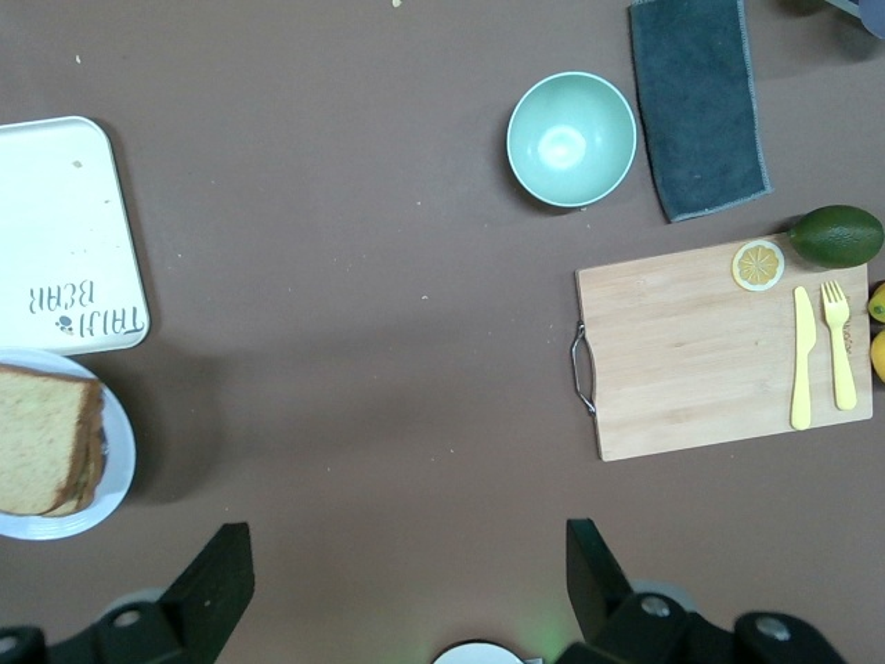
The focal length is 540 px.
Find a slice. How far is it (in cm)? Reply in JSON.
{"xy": [50, 411], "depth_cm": 53.6}
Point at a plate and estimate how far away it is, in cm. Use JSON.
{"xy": [118, 448], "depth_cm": 60.9}
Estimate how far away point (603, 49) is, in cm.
58.1
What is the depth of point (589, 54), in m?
0.582
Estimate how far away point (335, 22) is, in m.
0.579
